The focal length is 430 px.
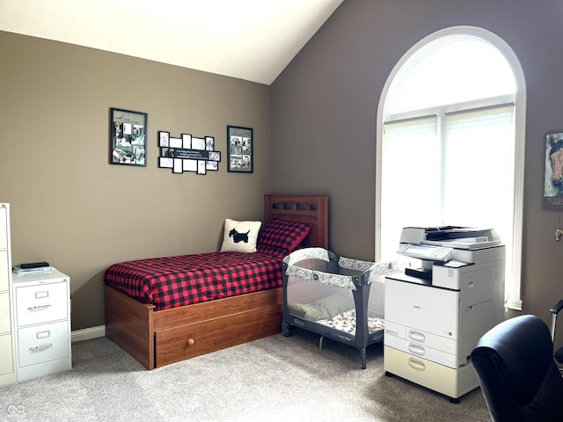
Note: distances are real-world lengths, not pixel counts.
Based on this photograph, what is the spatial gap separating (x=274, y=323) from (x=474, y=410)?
176 cm

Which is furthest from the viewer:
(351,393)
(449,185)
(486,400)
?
(449,185)

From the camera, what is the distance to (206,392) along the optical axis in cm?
272

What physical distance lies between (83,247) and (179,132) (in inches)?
54.6

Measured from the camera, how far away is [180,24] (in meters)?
3.73

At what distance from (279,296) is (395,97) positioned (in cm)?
202

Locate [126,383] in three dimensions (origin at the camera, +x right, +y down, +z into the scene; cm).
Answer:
(-103, 114, 283)

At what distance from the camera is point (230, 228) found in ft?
14.7

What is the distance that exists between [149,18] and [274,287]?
251 cm

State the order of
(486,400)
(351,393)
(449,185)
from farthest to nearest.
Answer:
(449,185) → (351,393) → (486,400)

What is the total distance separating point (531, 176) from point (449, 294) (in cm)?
101

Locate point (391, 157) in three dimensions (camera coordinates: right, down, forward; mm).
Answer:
(959, -466, 3758)

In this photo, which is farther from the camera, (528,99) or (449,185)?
(449,185)

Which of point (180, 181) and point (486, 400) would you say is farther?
point (180, 181)

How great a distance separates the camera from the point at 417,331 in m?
2.76

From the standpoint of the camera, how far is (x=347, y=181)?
4.05 metres

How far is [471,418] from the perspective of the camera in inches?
94.2

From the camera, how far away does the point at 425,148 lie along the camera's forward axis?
3.50 meters

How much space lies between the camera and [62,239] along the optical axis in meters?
3.58

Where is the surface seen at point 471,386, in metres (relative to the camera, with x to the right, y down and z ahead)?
(1.18, 1.09, 2.67)

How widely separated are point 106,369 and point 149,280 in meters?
0.69

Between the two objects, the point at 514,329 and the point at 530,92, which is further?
the point at 530,92

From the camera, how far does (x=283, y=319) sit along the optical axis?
3.73 meters
